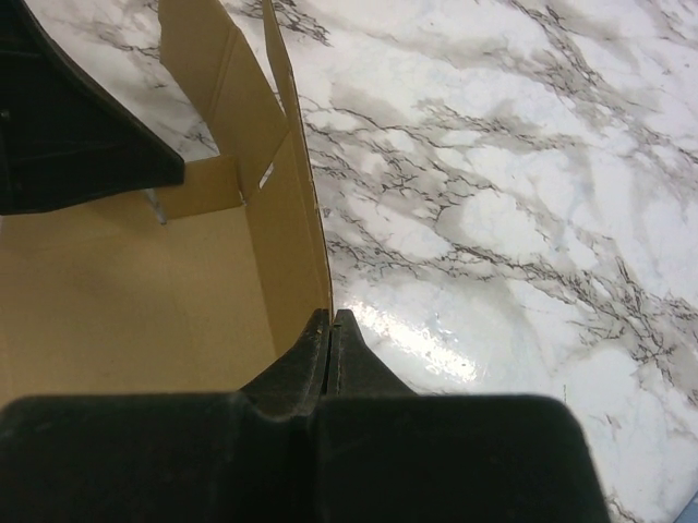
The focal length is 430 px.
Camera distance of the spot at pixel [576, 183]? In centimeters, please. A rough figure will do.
31 centimetres
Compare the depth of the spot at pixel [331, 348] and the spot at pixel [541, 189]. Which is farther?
The spot at pixel [541, 189]
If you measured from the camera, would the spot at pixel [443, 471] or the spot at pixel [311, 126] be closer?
The spot at pixel [443, 471]
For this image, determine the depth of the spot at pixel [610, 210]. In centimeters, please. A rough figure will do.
31 centimetres
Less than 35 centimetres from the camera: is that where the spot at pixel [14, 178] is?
Yes
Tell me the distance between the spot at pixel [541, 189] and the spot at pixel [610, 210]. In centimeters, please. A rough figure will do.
6 centimetres
